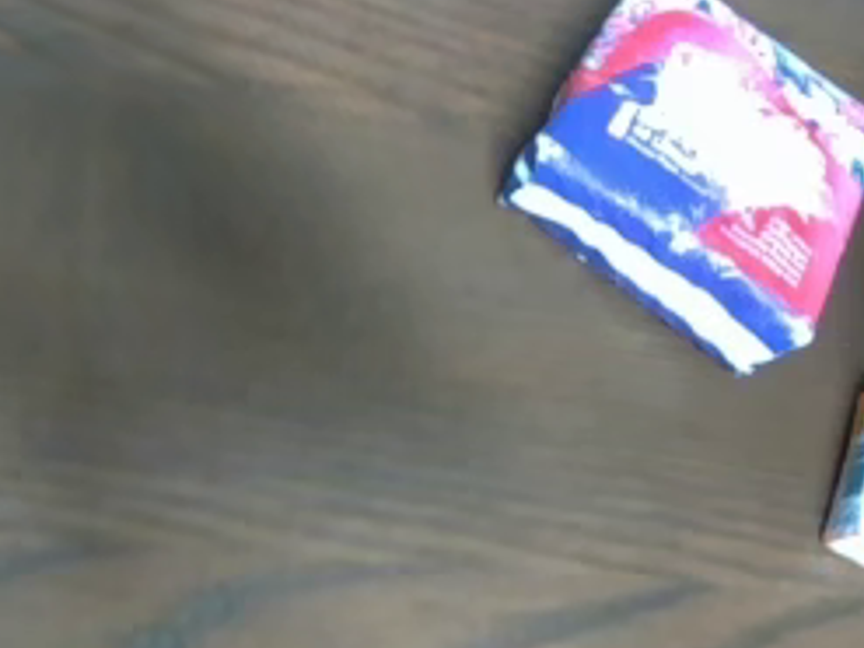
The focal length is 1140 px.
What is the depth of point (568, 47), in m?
0.516
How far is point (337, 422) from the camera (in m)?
0.419
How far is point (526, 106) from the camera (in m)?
0.496
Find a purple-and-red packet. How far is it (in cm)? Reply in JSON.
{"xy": [697, 155], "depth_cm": 46.4}
